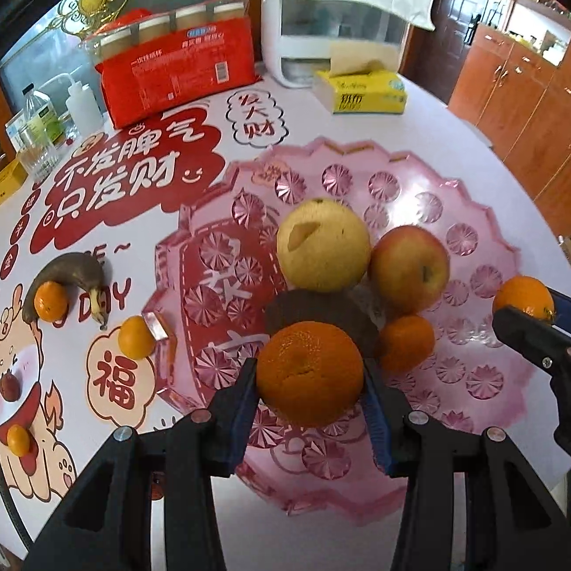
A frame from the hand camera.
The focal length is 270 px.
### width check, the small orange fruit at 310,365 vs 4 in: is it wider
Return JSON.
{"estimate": false}

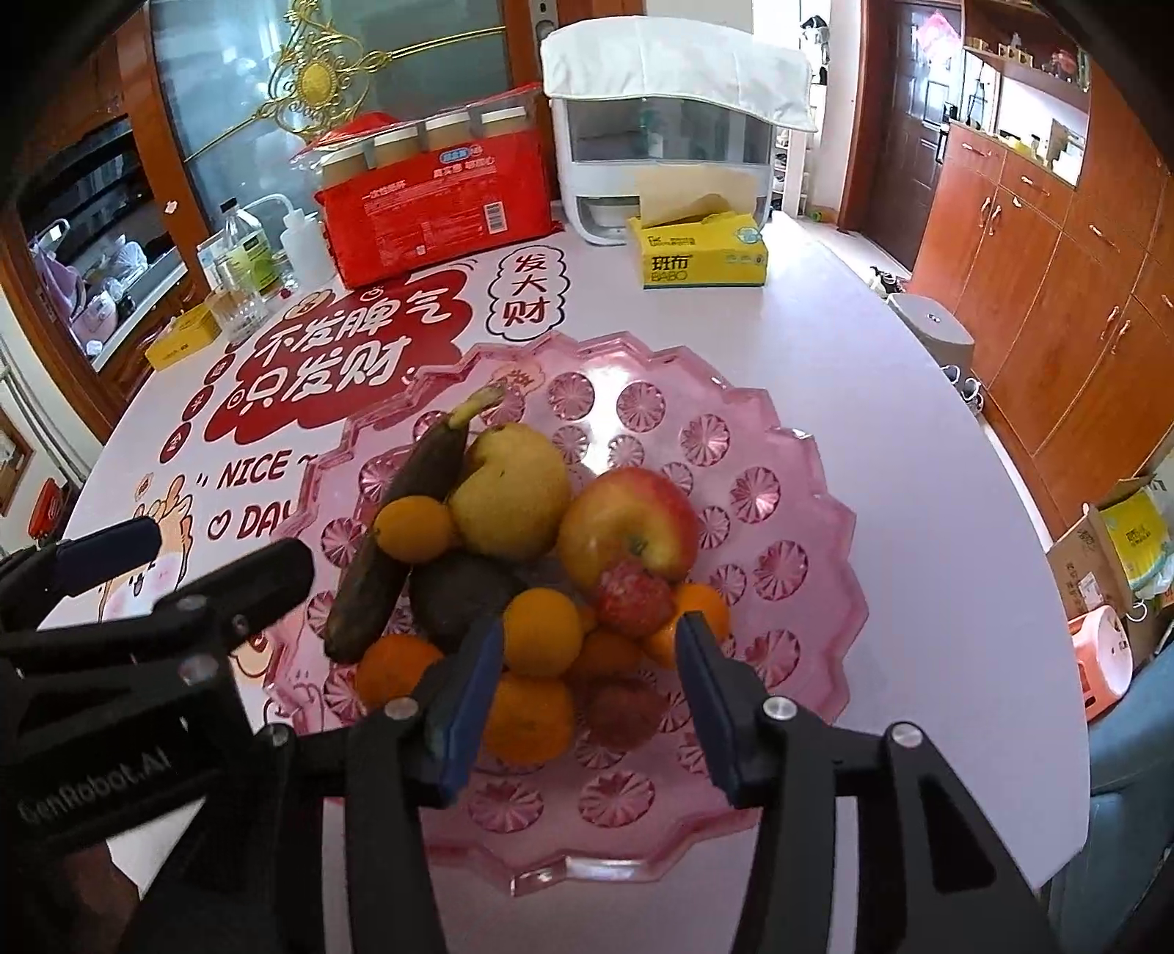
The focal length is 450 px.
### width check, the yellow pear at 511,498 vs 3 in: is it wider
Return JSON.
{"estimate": false}

